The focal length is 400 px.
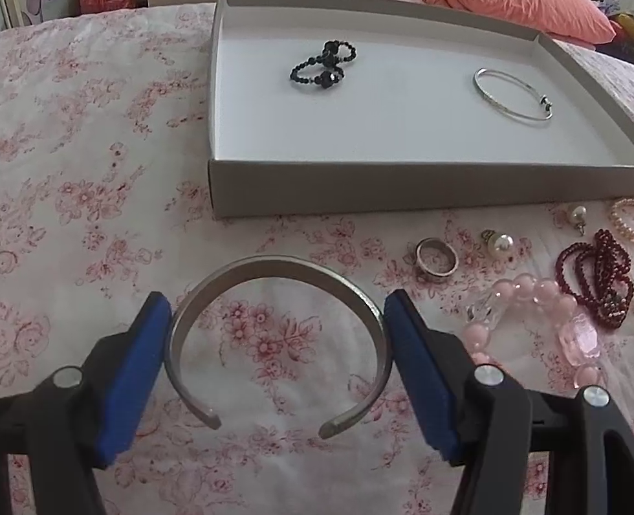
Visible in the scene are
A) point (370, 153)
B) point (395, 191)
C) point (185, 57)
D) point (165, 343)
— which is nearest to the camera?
point (165, 343)

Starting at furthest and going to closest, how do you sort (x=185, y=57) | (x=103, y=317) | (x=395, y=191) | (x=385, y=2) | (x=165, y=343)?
(x=385, y=2), (x=185, y=57), (x=395, y=191), (x=103, y=317), (x=165, y=343)

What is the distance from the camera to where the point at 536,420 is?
7.1 cm

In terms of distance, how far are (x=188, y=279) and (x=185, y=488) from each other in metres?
0.083

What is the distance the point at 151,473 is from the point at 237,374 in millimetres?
49

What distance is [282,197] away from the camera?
0.550 feet

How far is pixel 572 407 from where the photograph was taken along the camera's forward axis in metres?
0.071

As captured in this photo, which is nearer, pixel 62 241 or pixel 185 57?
pixel 62 241

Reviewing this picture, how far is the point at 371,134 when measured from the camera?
8.78 inches

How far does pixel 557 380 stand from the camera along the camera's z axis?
0.151 metres

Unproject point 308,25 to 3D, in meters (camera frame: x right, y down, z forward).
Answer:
(-0.004, -0.189, 0.287)

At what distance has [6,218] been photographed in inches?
6.13

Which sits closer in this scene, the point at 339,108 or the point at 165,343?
the point at 165,343

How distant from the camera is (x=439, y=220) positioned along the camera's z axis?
0.194 metres

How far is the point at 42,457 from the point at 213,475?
3.09 inches

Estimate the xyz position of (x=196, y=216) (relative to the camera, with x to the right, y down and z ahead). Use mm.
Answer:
(-55, -18, 175)

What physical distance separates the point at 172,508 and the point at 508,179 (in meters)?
0.203

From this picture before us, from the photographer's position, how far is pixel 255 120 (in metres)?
0.217

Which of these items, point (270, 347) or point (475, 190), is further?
point (475, 190)

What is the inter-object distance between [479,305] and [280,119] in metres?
0.148

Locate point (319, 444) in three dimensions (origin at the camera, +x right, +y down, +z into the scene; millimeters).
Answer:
(2, 66, 129)

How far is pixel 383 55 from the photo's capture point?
0.924 feet

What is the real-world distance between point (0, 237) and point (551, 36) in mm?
1498
